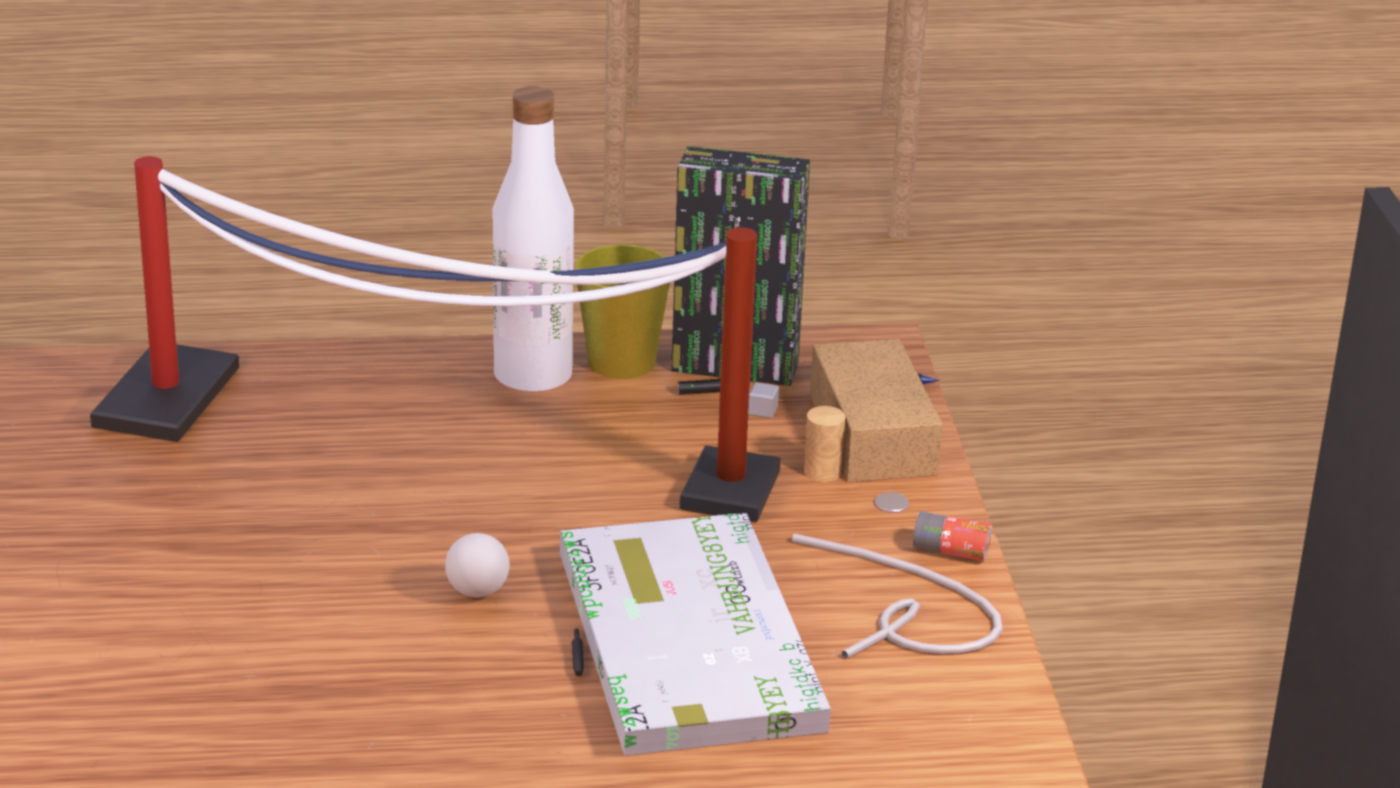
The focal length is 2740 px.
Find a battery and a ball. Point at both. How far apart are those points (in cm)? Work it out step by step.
Battery: at (952, 536), depth ≈ 188.3 cm
Ball: at (477, 565), depth ≈ 181.0 cm
Difference in the image plane ≈ 32.1 cm
Depth difference = 188.3 - 181.0 = 7.3 cm
Distance = sqrt(difference in the image plane^2 + depth difference^2) = sqrt(32.1^2 + 7.3^2) = 32.9 cm
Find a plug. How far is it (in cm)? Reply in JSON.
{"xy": [577, 654], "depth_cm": 177.3}
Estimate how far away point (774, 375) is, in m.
2.088
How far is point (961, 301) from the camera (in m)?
3.491
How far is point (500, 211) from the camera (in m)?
2.012
